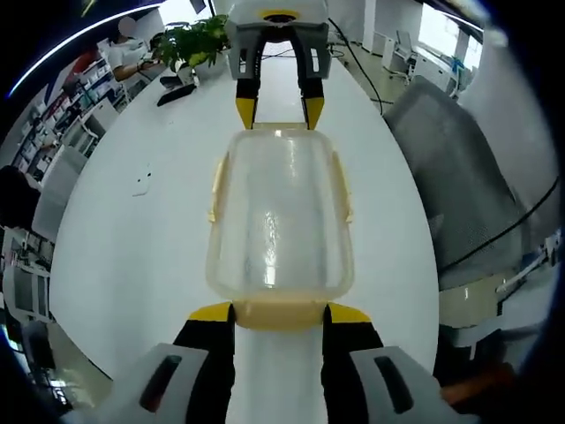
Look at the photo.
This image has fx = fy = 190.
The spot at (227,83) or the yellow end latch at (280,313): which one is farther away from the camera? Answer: the spot at (227,83)
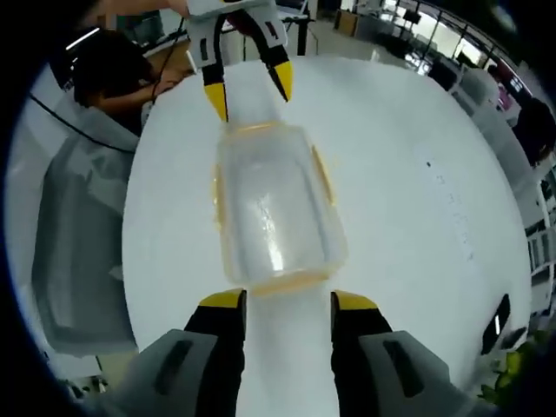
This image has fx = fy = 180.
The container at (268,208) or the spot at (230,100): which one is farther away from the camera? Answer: the spot at (230,100)
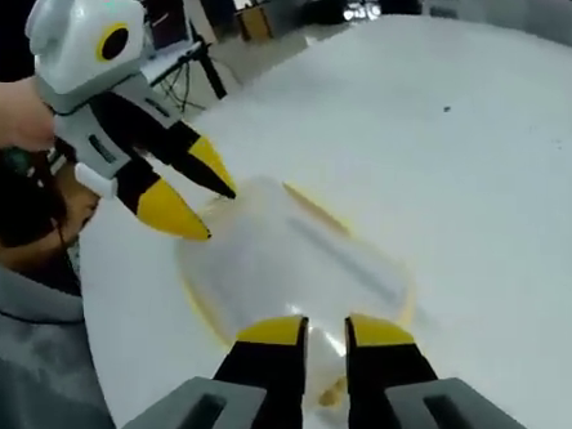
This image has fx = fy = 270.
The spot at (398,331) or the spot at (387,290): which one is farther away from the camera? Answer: the spot at (387,290)
